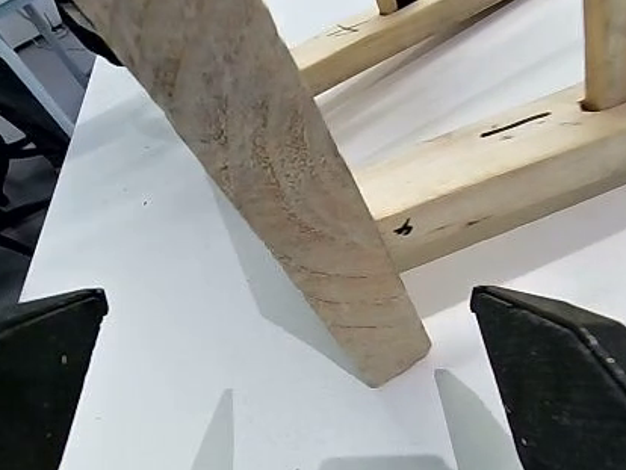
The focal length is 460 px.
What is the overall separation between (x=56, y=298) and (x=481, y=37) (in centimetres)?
26.9

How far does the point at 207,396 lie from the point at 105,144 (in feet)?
0.97

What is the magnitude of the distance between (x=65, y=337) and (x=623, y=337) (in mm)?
90

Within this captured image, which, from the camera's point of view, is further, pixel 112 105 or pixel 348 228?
pixel 112 105

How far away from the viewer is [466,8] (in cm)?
28.8

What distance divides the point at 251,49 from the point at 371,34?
0.689ft

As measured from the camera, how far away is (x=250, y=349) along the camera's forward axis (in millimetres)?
178

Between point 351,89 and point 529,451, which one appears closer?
point 529,451

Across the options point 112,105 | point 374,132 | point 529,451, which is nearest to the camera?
point 529,451

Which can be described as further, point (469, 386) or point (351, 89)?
point (351, 89)

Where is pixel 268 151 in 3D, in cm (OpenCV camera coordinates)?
(-1.0, -1.8, 10.1)

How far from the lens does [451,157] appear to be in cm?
16.8

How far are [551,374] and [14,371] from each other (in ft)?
0.27

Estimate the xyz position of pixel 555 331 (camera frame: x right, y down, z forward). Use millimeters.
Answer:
(37, 15, 73)

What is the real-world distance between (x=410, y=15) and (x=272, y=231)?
0.22m

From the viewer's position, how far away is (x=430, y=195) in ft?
0.52

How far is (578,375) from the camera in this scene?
67 millimetres

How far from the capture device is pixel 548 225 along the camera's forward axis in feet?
0.54

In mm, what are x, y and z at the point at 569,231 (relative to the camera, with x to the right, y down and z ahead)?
(85, 0, 161)

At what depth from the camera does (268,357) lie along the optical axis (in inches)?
6.74

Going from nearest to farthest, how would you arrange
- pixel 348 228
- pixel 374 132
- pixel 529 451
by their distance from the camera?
pixel 529 451
pixel 348 228
pixel 374 132

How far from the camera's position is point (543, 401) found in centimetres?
7.5

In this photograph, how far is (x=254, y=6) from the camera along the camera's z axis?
89 millimetres
